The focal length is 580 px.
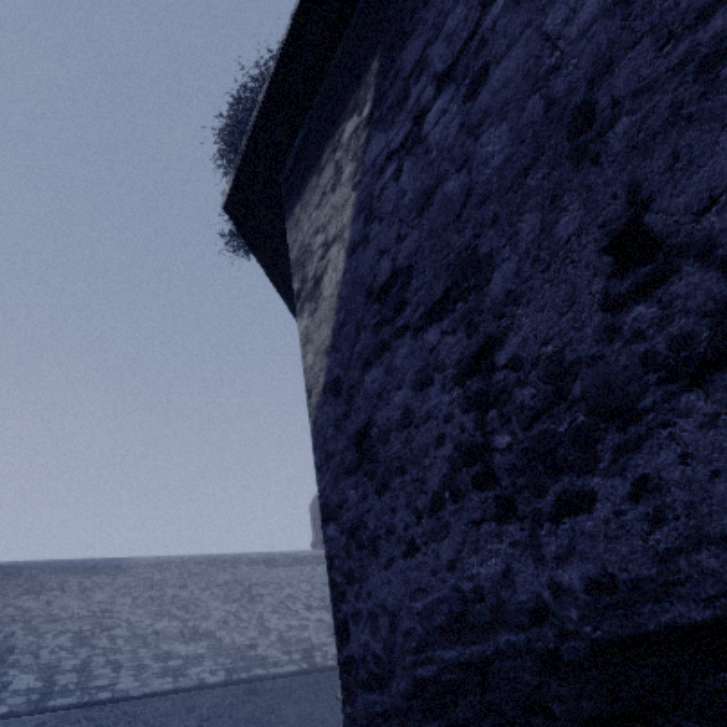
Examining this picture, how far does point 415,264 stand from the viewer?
12.4ft

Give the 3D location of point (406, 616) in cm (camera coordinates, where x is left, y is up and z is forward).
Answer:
(-27, -154, 336)

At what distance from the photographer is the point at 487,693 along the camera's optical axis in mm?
2681

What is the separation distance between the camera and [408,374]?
3.69 m

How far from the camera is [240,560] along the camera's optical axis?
29049 millimetres

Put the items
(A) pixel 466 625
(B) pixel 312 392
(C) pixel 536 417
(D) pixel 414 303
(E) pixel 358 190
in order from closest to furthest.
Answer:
1. (C) pixel 536 417
2. (A) pixel 466 625
3. (D) pixel 414 303
4. (E) pixel 358 190
5. (B) pixel 312 392

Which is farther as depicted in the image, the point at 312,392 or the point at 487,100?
the point at 312,392

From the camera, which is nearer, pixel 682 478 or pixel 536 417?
pixel 682 478

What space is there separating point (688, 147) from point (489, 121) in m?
1.29

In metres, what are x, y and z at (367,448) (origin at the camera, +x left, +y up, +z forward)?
(-0.03, -0.61, 4.04)

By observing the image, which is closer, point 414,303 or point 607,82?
point 607,82

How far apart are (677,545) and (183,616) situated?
25171mm

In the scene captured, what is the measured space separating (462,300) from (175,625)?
78.3 ft

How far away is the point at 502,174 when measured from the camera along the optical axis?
10.3ft

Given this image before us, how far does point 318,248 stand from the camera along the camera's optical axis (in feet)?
17.2

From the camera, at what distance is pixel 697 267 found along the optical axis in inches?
83.5

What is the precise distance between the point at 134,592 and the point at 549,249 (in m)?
26.4

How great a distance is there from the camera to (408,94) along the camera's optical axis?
413 cm

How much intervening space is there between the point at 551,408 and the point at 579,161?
3.60 feet

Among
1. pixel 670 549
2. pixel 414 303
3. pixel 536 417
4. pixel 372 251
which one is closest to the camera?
pixel 670 549

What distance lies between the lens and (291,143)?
6.03 meters

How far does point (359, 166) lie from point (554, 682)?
379cm

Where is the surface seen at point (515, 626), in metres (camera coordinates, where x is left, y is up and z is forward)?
(-0.72, -1.24, 2.60)
